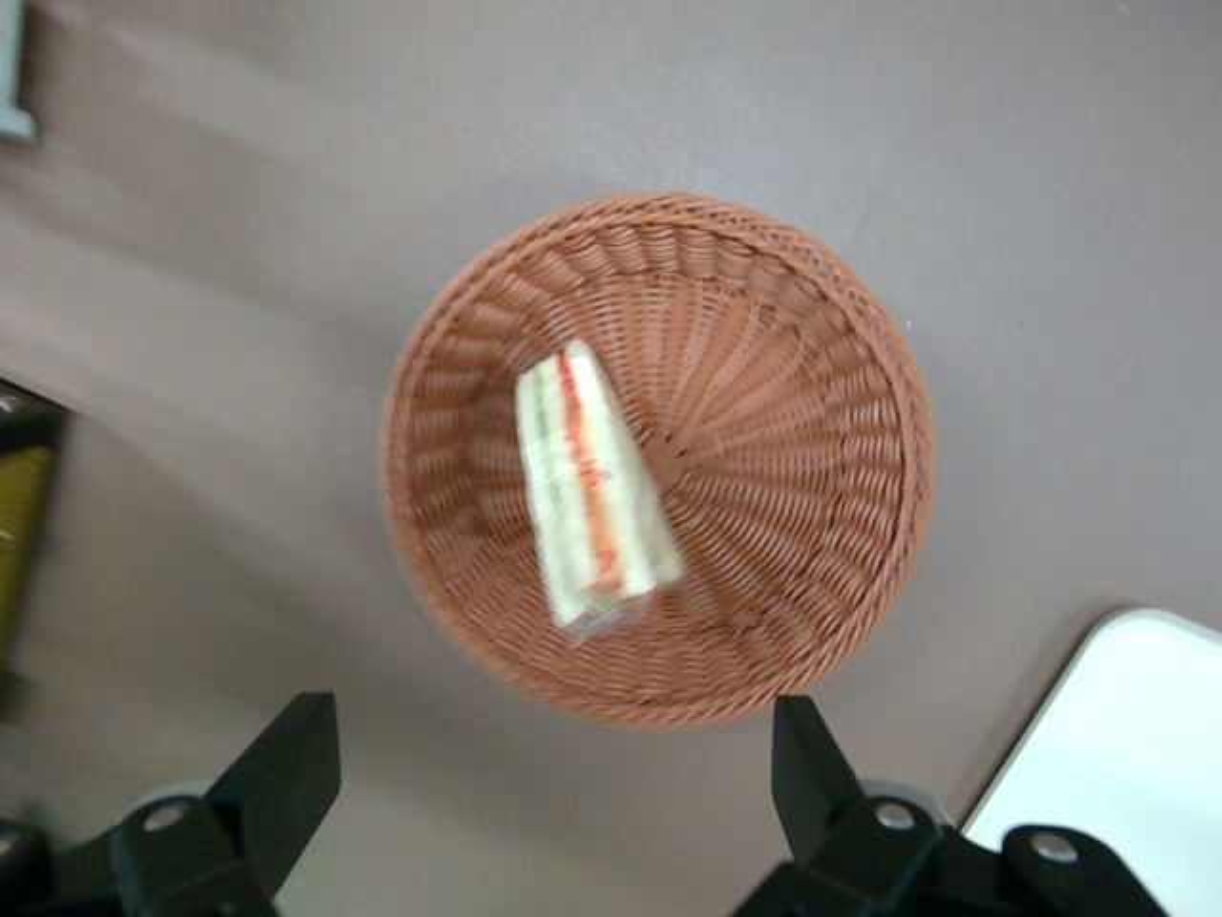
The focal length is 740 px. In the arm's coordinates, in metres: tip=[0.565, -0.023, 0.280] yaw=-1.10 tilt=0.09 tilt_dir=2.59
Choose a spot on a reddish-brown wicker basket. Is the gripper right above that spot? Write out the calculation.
Reddish-brown wicker basket: at (760, 371)
Where the gripper would land: (619, 494)
Gap right in the picture ≈ 0.074 m
Gap up in the picture ≈ 0.051 m
Picture right, in the arm's axes = (cos(yaw), sin(yaw)) = (cos(-1.10), sin(-1.10)) = (0.454, -0.891)
Picture up, in the arm's axes = (-sin(yaw), cos(yaw)) = (0.891, 0.454)
Move = gap right × picture right + gap up × picture up = 0.074 × (0.454, -0.891) + 0.051 × (0.891, 0.454) = (0.079, -0.043) m
Goal = tip + move = (0.565, -0.023) + (0.079, -0.043) = (0.644, -0.066) m
Length of the move = √(0.079² + (-0.043)²) = 0.090 m
Lined up (within 0.02 m)? 0.090 ≥ 0.02, so no
